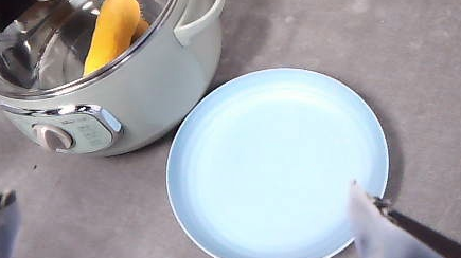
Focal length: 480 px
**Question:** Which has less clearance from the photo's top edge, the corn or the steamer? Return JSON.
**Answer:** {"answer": "the corn"}

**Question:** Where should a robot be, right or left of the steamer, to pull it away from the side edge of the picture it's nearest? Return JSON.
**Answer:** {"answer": "right"}

